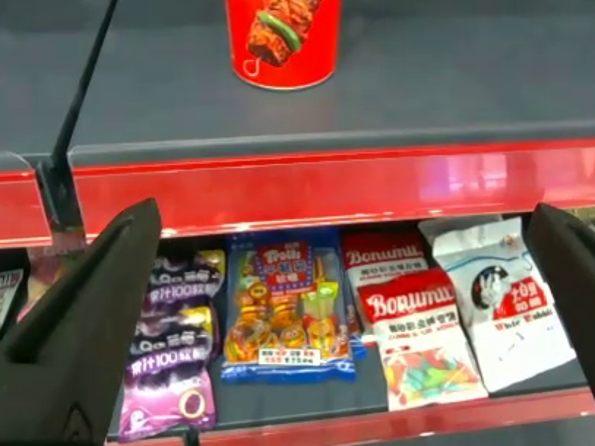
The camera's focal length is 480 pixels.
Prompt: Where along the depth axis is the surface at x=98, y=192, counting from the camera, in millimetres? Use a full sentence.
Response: The surface at x=98, y=192 is at a depth of 244 millimetres.

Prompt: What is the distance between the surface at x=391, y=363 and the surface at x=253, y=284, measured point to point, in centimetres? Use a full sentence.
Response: The direct distance between the surface at x=391, y=363 and the surface at x=253, y=284 works out to 20.5 centimetres.

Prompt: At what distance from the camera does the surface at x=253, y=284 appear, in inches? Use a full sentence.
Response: Along the camera's viewing axis, the surface at x=253, y=284 is 25.2 inches out.

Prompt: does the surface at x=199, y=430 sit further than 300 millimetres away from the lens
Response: Yes.

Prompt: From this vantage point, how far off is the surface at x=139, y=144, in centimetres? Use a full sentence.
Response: The surface at x=139, y=144 has a depth from the camera of 24.4 centimetres.

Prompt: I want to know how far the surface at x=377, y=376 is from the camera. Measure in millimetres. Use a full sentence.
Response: Relative to the camera, the surface at x=377, y=376 sits at a depth of 588 millimetres.

